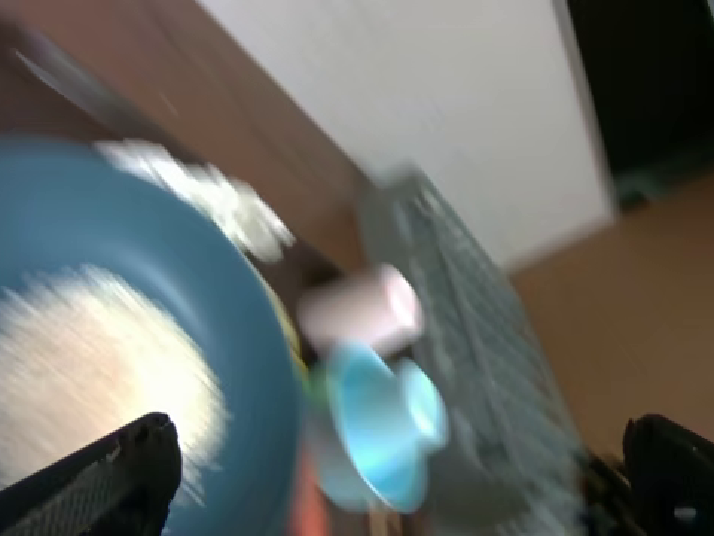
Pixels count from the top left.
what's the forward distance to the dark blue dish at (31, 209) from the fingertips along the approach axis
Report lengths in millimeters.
Around 144 mm to go.
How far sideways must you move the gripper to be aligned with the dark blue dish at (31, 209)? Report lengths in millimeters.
Estimate: 174 mm left.
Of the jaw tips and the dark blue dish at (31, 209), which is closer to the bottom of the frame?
The jaw tips are closer to the bottom edge than the dark blue dish at (31, 209).
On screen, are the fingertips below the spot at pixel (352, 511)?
No.
